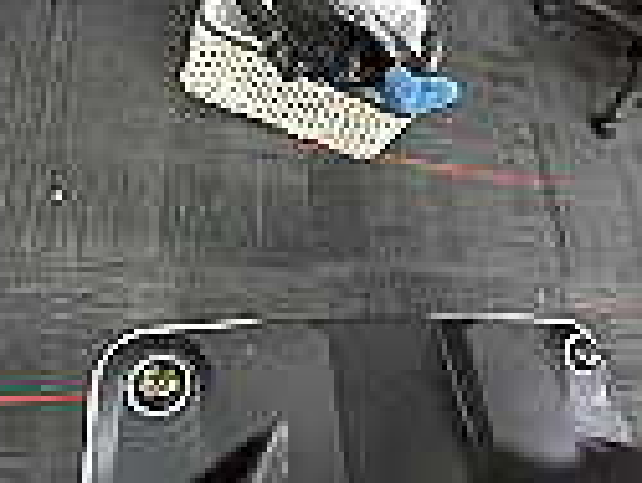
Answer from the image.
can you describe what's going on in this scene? a pale basket with holes in its sides sits on a dark grey carpet with thin red lines, and it holds dark and light items with something blue hanging over the edge. in the foreground there's a dark, smooth object with rounded corners and a round white-ringed spot near each one. part of what looks like a chair base shows at the top right.
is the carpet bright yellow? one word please no, grey
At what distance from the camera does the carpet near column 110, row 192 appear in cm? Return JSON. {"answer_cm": 73.7}
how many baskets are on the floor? there's one basket on the floor.
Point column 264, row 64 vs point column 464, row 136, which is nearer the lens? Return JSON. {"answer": "point column 264, row 64"}
